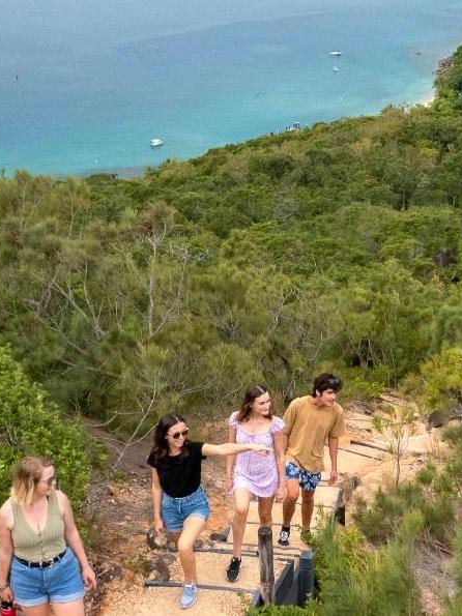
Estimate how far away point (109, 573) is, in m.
5.625
